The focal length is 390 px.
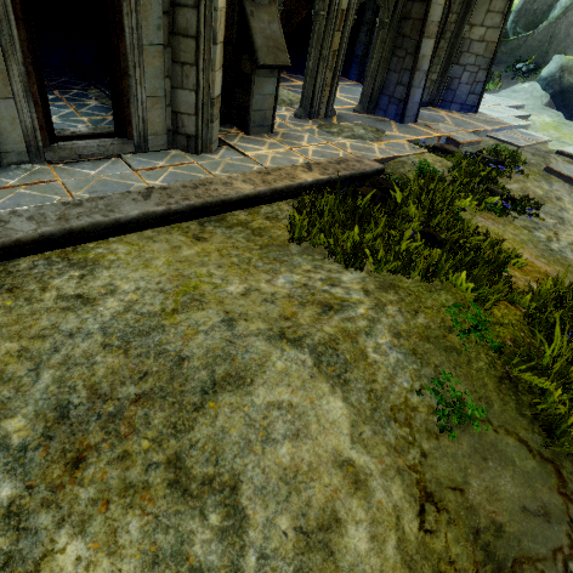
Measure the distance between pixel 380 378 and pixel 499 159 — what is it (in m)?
8.45

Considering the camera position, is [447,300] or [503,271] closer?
[447,300]

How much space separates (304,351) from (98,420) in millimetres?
1611

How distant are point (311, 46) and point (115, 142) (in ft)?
17.3

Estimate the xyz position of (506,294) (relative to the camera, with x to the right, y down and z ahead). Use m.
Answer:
(2.58, 0.09, 4.74)

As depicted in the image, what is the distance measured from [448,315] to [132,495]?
10.4 ft

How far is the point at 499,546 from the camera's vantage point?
2670 mm

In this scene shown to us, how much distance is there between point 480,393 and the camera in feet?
11.1

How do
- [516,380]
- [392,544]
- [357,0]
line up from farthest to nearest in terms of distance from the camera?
[357,0], [516,380], [392,544]

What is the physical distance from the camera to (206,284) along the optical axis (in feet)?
13.0

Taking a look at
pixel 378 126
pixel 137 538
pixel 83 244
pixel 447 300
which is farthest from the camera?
pixel 378 126

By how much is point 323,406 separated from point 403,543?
0.96m

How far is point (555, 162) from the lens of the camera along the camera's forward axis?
10.8 m

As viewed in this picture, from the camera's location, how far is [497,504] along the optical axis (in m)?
2.81

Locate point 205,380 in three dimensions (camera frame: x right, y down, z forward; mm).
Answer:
(-627, 720, 2943)

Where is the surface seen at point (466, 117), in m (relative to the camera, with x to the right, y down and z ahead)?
(5.69, -5.39, 12.73)

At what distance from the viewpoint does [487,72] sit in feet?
41.2

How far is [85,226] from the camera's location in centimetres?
444

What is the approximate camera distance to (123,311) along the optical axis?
3540 millimetres

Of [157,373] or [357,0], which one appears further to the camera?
[357,0]

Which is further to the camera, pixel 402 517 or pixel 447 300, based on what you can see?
pixel 447 300

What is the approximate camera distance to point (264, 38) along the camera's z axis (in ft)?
23.8

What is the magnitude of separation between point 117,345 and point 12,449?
100cm
